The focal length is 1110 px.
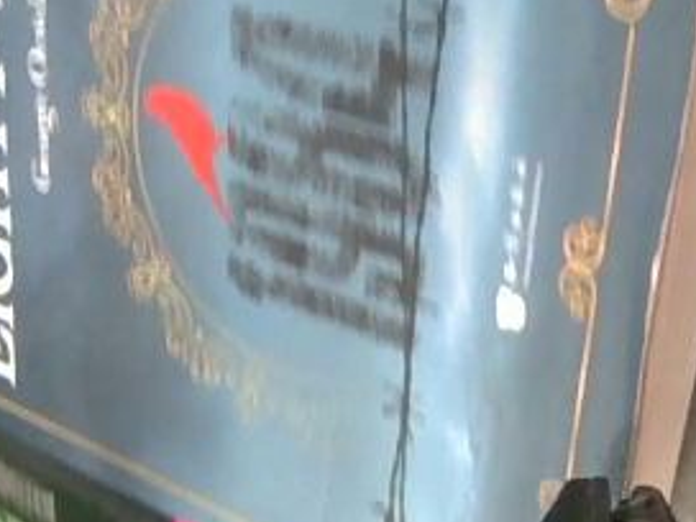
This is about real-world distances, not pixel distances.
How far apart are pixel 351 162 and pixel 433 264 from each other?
20 millimetres

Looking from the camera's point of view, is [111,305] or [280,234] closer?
[280,234]

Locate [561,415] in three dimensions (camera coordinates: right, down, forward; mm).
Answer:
(30, 22, 156)

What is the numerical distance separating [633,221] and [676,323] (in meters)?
0.017

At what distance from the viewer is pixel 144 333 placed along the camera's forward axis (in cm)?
20.9

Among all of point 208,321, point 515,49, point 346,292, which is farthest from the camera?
point 208,321

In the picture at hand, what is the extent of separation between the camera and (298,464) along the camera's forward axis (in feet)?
0.624

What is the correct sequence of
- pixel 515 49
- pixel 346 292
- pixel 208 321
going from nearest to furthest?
pixel 515 49, pixel 346 292, pixel 208 321

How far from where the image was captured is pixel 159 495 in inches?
8.52

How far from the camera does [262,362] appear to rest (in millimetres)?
191

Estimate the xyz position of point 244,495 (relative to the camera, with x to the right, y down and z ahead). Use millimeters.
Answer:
(-17, 41, 201)

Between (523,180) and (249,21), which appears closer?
(523,180)

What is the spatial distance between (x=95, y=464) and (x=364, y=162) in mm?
94

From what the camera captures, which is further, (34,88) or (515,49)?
(34,88)

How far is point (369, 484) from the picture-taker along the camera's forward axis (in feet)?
0.593

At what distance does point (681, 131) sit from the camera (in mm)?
139

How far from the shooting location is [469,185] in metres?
0.157

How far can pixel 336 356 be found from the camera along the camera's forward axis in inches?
7.07

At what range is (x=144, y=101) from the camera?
0.643ft

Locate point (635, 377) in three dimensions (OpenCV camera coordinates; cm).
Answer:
(4.0, 1.6, 15.0)

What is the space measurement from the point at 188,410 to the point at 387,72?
0.249ft

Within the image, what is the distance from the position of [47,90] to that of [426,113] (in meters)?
0.080
